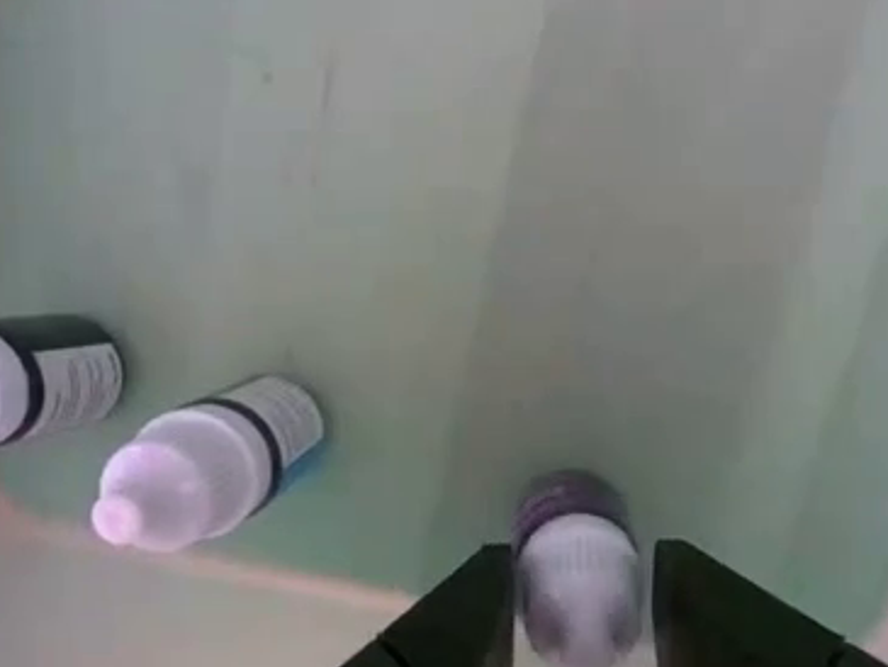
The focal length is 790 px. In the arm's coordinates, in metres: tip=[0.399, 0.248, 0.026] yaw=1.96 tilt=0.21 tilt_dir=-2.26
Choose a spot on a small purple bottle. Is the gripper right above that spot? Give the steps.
Small purple bottle: pixel (577, 561)
Going straight down, the gripper lands at: (590, 573)
Gap right in the picture ≈ -0.001 m
Gap up in the picture ≈ 0.005 m
Picture right, in the arm's axes = (cos(yaw), sin(yaw)) = (cos(1.96), sin(1.96)) = (-0.379, 0.925)
Picture up, in the arm's axes = (-sin(yaw), cos(yaw)) = (-0.925, -0.379)
Move = gap right * picture right + gap up * picture up = -0.001 * (-0.379, 0.925) + 0.005 * (-0.925, -0.379) = (-0.004, -0.003) m
Goal = tip + move = (0.399, 0.248) + (-0.004, -0.003) = (0.395, 0.245) m
Length of the move = sqrt((-0.004)^2 + (-0.003)^2) = 0.005 m
Lined up (within 0.02 m)? 0.005 < 0.02, so yes
